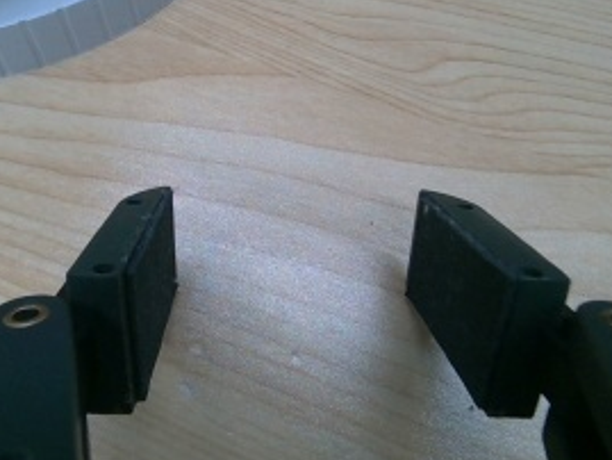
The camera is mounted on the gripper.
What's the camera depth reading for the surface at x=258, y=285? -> 4.3 inches.
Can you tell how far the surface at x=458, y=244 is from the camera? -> 3.2 inches.
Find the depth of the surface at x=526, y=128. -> 5.4 inches.
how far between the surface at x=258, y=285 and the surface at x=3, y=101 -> 3.4 inches.
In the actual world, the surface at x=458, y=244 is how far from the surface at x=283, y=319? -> 1.6 inches.
